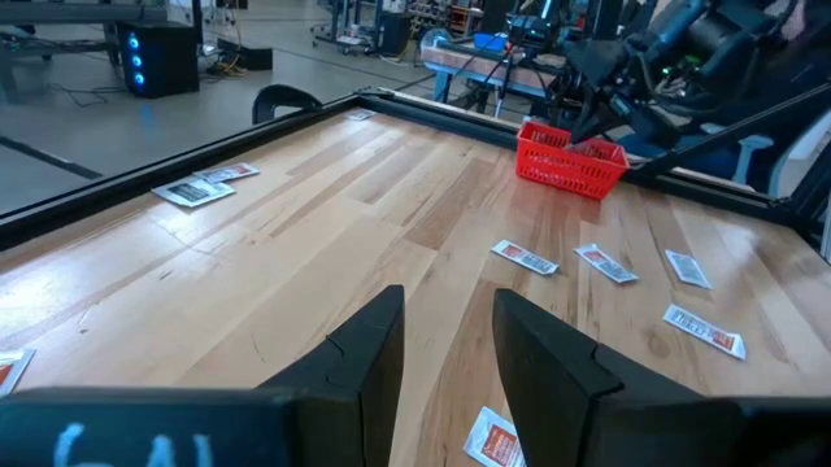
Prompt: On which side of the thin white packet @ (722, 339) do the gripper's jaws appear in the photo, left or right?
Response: Left.

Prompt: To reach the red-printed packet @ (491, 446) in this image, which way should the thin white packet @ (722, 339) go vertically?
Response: Down.

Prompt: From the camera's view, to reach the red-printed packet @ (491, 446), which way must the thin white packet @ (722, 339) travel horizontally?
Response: Left.

